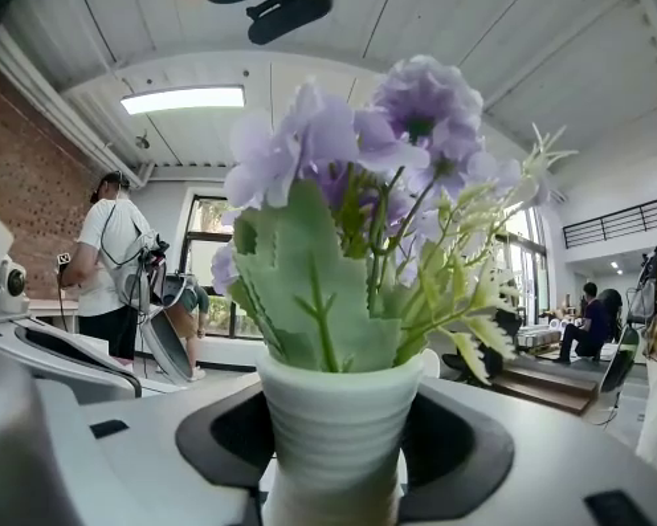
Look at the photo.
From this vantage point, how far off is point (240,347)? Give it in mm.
Close to 2447 millimetres.
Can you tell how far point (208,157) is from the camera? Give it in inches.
It's 99.5 inches away.
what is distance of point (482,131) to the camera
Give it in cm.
Estimated at 146.6 centimetres.
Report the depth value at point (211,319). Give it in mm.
2731 millimetres or so.
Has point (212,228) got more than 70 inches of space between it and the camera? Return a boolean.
True
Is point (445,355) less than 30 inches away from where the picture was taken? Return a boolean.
False
